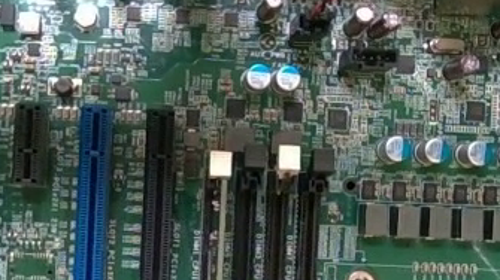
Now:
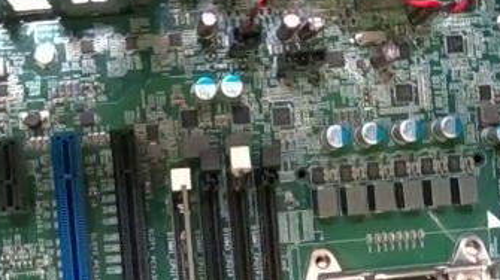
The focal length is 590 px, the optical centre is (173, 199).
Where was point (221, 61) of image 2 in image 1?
[279, 50]
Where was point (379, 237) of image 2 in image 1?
[427, 267]
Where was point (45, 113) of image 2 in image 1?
[78, 81]
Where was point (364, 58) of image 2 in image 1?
[437, 68]
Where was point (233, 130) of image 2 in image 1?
[282, 127]
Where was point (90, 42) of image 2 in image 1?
[137, 9]
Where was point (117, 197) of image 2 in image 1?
[145, 183]
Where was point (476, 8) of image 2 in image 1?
out of view
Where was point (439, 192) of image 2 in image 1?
out of view
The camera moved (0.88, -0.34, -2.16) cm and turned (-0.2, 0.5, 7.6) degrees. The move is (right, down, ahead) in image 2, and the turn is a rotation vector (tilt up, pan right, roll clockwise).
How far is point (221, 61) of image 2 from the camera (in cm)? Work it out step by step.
In image 1: (279, 50)
Lens distortion: small
Corrected for the turn = (279, 50) rotated by (0.2, -0.5, -7.6) degrees = (253, 36)
Shift in x = 253 - 221 = 32 px
Pixels from centre = 253 - 173 = 80 px
Depth = (focal length * move right - pixels from centre * move ahead) / shift = (590 * 0.88 - 80 * (-2.16)) / 32 = (519.2 - (-172.8)) / 32 = 692 / 32 = 21.6 cm
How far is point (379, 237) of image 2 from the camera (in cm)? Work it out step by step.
In image 1: (427, 267)
Lens distortion: small
Corrected for the turn = (427, 267) rotated by (0.2, -0.5, -7.6) degrees = (427, 231)
Shift in x = 427 - 379 = 48 px
Pixels from centre = 427 - 173 = 254 px
Depth = (focal length * move right - pixels from centre * move ahead) / shift = (590 * 0.88 - 254 * (-2.16)) / 48 = (519.2 - (-548.64)) / 48 = 1067.84 / 48 = 22.2 cm
